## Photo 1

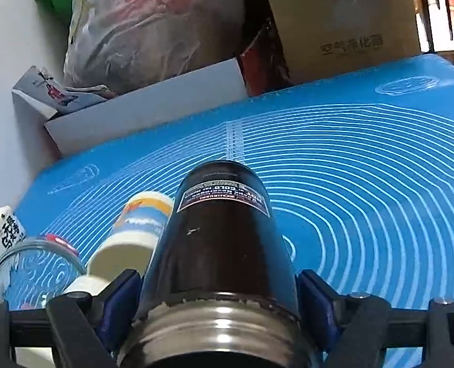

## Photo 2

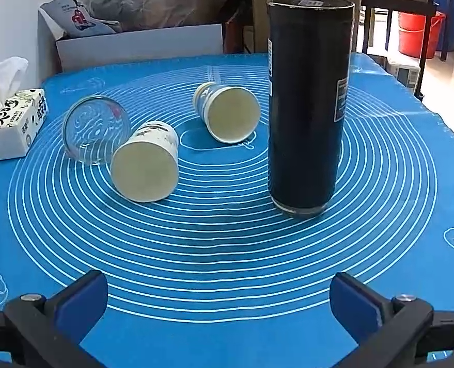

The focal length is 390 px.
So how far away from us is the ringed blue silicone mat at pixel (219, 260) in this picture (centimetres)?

Maybe 32.1 cm.

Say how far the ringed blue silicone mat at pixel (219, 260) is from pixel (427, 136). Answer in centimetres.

It's about 34.8 cm.

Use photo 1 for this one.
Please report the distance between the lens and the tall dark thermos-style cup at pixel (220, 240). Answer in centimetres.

Approximately 13.1 cm.

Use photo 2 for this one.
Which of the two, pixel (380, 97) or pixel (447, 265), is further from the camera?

The farther one is pixel (380, 97).

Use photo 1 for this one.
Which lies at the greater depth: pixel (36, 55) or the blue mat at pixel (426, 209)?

My answer is pixel (36, 55).

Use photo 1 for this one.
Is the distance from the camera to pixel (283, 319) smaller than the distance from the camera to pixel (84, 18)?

Yes

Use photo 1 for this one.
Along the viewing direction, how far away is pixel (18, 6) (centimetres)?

About 62.5 cm.

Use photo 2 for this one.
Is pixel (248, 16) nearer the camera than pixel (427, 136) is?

No

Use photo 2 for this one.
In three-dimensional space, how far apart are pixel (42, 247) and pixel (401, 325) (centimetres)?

About 33.9 cm.

